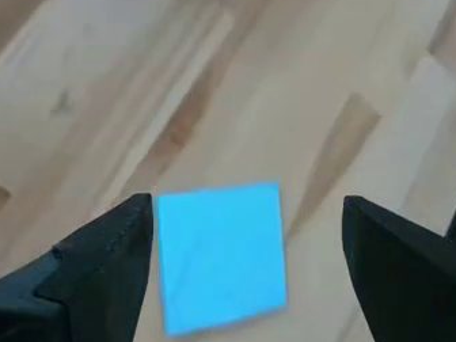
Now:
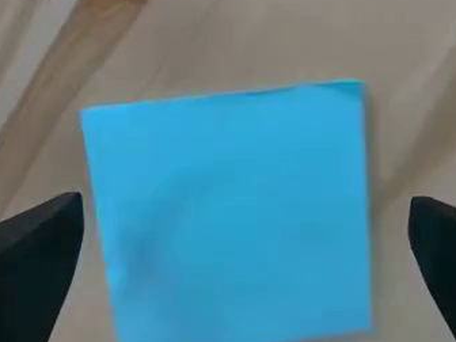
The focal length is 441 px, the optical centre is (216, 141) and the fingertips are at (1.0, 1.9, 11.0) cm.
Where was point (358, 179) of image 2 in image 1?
[278, 231]
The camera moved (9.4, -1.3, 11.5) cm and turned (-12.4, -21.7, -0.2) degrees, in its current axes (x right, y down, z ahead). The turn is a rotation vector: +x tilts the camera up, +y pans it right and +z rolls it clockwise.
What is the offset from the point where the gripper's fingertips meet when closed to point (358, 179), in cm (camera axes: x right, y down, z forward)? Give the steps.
Match in image 1: (278, 231)
Lens distortion: small
Without the rotation = (278, 231) rotated by (12.4, 21.7, 0.2) degrees = (464, 139)
Shift in x = 464 − 358 = 106 px
Pixels from centre = 464 − 216 = 248 px
Depth = (focal length × move right − pixels from centre × move ahead) ÷ shift = (441 × 9.4 − 248 × 11.5) ÷ 106 = (4145.4 − 2852) ÷ 106 = 1293.4 ÷ 106 = 12.2 cm
Right of the camera = (x − centre x) × depth ÷ focal length = (358 − 216) × 12.2 ÷ 441 = 3.9 cm
Down from the camera = (y − centre y) × depth ÷ focal length = (179 − 141) × 12.2 ÷ 441 = 1.1 cm
From the fingertips = (right, down, depth) − fingertips = (3.9, 1.1, 12.2) − (1.0, 1.9, 11.0) = (2.9, -0.8, 1.2) cm
Between the fingers? no
